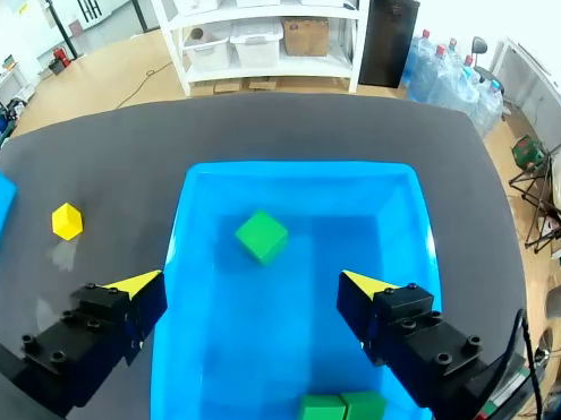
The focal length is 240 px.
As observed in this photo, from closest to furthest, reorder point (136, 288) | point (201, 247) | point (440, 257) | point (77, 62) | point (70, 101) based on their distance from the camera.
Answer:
point (136, 288), point (201, 247), point (440, 257), point (70, 101), point (77, 62)

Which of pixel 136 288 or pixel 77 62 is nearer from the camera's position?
pixel 136 288

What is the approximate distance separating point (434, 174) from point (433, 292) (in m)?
0.17

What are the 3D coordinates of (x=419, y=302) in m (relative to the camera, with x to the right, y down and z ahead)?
(0.054, 0.037, 0.077)

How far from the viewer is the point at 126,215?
22.8 centimetres

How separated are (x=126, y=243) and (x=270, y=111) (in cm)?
23.3

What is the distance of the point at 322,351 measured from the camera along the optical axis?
166 millimetres

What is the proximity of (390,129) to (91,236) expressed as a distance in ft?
1.28

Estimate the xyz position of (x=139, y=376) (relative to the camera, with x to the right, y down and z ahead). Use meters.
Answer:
(-0.125, 0.160, 0.154)

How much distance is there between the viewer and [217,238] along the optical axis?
0.21 m

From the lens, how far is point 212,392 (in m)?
0.15

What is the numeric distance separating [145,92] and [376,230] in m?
1.89

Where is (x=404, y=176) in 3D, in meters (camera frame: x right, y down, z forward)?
(0.091, -0.023, 0.159)

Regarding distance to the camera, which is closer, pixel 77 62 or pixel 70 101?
pixel 70 101

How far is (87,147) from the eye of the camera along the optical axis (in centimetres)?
28.2

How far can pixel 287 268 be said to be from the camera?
197 millimetres

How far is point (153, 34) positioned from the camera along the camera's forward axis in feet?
6.67

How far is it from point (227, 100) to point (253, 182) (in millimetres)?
194

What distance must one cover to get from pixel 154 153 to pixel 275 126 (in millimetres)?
156

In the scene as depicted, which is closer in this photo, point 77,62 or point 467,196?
point 467,196

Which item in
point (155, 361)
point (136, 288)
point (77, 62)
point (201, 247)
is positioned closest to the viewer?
point (136, 288)

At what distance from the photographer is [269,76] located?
4.495 ft

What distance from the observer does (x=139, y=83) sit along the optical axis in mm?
1517
